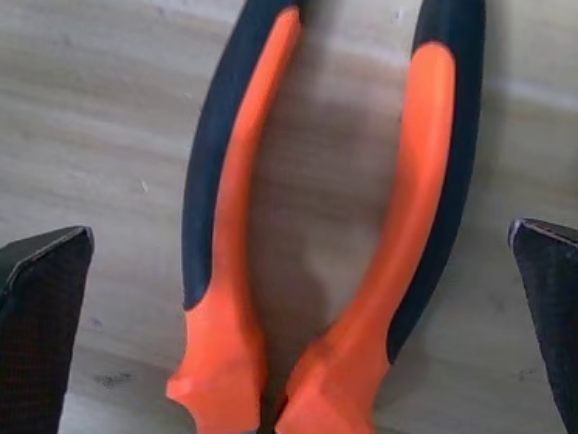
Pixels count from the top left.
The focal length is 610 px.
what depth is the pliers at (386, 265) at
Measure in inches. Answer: 5.0in.
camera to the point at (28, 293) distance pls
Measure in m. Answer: Estimated at 0.073m.
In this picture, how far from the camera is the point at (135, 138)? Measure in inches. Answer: 5.6in from the camera.
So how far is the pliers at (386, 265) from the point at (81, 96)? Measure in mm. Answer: ~80mm
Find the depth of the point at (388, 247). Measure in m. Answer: Somewhere near 0.128m.
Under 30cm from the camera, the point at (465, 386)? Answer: yep
